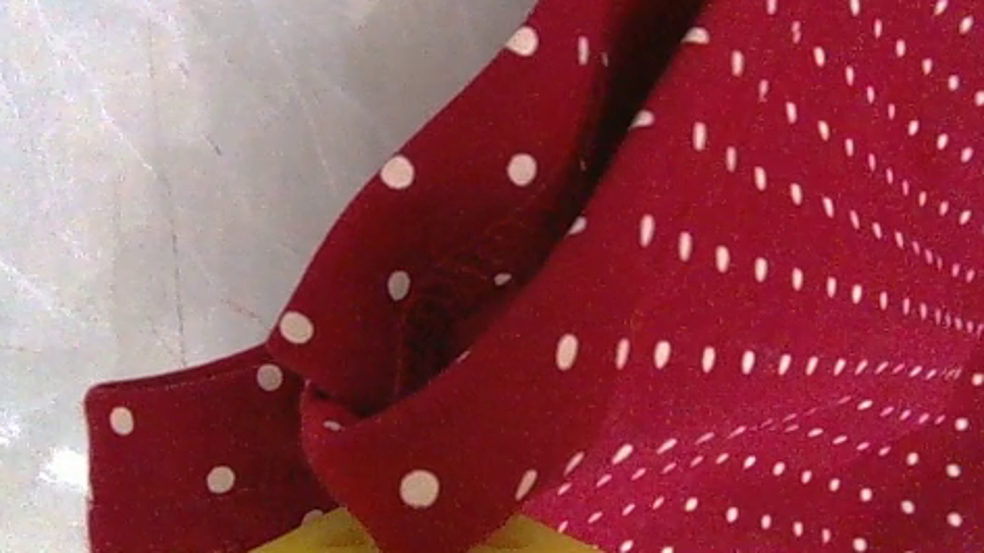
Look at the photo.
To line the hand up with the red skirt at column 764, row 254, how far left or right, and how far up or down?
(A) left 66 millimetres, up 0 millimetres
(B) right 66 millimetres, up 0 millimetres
B
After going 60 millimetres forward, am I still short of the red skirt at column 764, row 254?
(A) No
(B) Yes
B
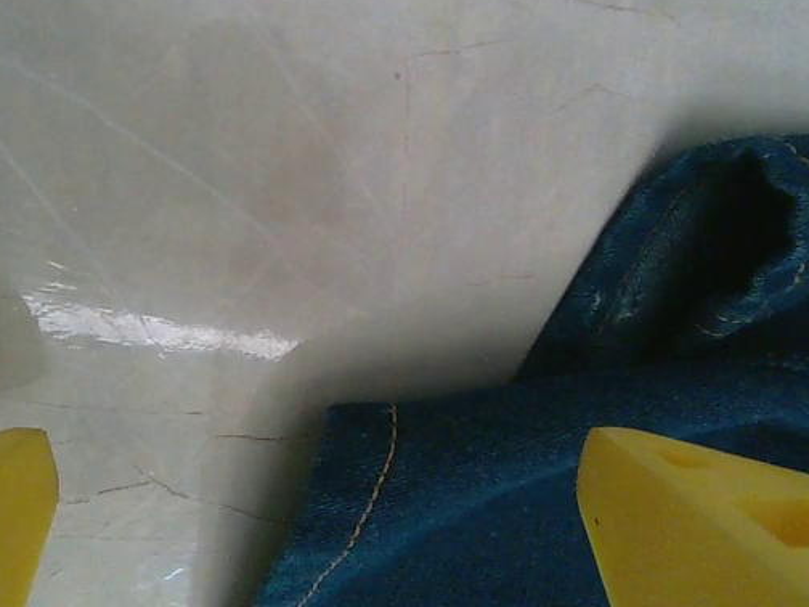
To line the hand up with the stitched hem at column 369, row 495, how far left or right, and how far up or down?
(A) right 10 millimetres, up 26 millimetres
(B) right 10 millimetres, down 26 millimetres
B
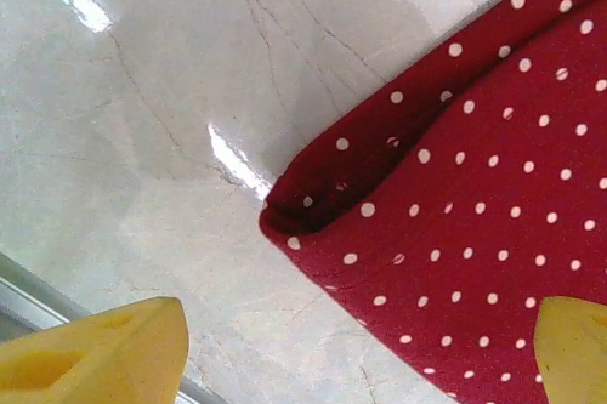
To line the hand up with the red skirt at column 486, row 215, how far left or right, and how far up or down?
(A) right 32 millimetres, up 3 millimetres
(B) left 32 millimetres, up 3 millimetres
A
